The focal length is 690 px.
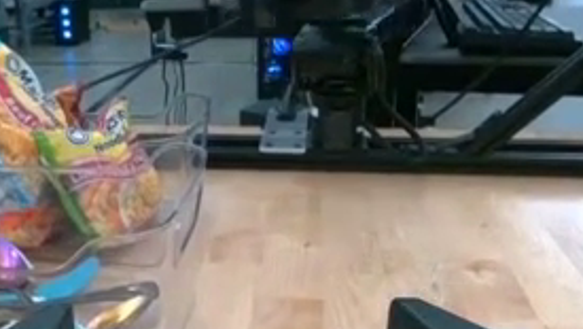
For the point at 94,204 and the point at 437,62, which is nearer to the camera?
the point at 94,204

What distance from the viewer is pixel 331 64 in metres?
0.742

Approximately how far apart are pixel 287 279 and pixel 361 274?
2.23 inches

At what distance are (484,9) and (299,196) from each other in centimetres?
68.4

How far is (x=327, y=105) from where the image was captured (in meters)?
0.770

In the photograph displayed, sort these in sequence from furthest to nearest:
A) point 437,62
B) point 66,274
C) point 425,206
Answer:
point 437,62
point 425,206
point 66,274

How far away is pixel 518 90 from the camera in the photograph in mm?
1081

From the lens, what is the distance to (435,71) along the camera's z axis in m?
1.081

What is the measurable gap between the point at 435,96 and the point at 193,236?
62.9cm

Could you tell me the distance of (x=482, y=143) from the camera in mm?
767

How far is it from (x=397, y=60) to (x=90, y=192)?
2.184 feet

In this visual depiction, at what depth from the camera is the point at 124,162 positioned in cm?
56.0

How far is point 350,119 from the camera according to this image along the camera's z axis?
76.6cm

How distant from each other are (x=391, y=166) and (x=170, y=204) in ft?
0.849

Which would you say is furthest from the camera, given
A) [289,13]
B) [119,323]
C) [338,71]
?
[338,71]

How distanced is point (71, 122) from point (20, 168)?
8.8 cm

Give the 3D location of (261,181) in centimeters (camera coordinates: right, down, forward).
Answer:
(-3.3, 1.8, 73.1)

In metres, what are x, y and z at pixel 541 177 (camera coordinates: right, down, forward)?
(0.247, 0.014, 0.752)

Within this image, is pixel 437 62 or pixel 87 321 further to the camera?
pixel 437 62

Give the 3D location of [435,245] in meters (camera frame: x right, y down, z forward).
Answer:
(0.115, 0.067, 0.590)

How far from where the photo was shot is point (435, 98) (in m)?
1.111

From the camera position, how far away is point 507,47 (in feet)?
3.450
